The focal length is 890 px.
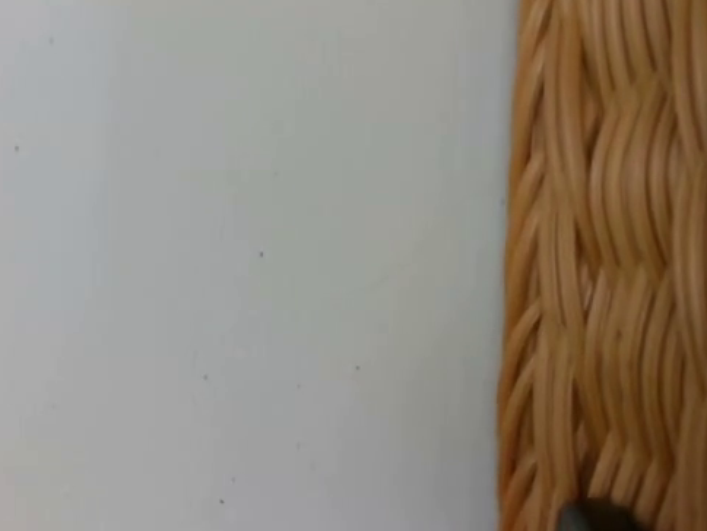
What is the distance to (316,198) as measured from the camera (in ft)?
0.52

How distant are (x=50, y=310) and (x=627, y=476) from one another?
8.9 centimetres

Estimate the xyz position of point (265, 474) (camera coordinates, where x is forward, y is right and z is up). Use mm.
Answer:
(155, -15, -37)

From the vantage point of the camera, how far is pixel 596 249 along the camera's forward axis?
0.14m

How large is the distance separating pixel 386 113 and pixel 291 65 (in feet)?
0.06

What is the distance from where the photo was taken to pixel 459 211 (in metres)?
0.16

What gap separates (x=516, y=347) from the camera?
0.15 meters

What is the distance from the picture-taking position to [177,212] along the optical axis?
0.488 ft

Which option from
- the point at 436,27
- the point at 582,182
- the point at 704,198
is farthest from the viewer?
the point at 436,27

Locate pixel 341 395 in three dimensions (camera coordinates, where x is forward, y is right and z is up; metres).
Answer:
(0.160, -0.002, -0.023)

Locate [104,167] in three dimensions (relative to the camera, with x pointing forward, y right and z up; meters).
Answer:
(0.143, -0.040, 0.016)

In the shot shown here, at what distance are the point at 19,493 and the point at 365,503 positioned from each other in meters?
0.06

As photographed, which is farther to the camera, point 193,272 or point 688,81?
point 193,272

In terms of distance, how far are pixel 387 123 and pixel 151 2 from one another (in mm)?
45

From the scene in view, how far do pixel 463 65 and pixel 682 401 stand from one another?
75mm

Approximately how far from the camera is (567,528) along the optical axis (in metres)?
0.11

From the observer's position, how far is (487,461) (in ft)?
0.55

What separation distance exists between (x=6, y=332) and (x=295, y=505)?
58 mm

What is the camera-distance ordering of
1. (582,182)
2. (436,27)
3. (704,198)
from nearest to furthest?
(704,198) → (582,182) → (436,27)

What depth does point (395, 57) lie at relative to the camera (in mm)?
161

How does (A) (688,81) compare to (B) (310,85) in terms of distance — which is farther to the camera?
(B) (310,85)

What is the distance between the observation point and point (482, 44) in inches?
6.46

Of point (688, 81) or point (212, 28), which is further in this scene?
point (212, 28)
